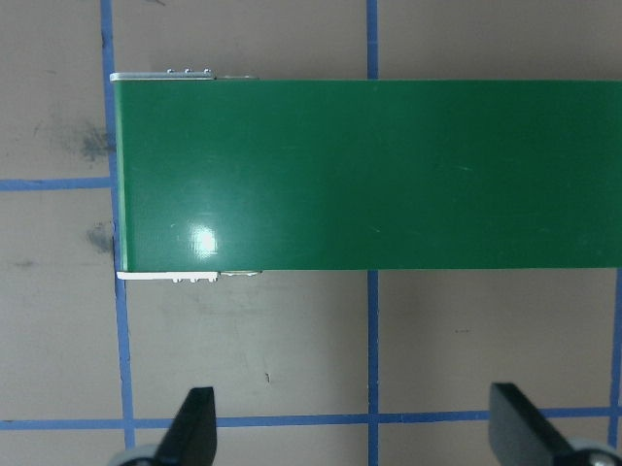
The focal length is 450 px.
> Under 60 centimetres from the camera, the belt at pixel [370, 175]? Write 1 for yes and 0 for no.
1
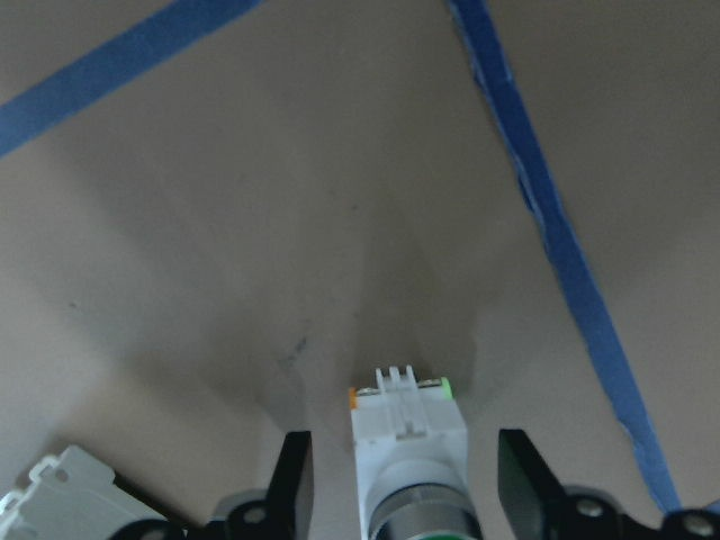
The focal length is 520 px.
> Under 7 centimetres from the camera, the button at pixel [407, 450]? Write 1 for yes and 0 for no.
0
